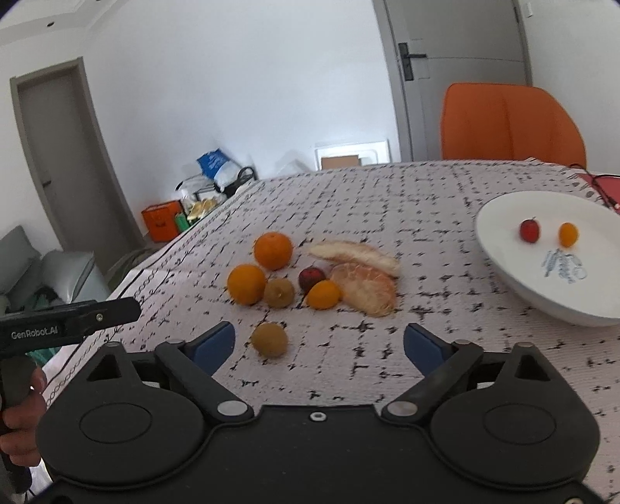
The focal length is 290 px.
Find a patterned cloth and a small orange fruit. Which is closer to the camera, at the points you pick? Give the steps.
Patterned cloth: pixel (416, 210), depth: about 34.3 cm
Small orange fruit: pixel (246, 282), depth: about 25.2 cm
Compare the depths: 25.2 < 34.3
Answer: small orange fruit
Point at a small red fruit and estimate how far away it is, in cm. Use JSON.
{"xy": [530, 230], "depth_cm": 23.1}
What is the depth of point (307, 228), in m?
0.359
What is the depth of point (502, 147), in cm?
64.4
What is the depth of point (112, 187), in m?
2.118
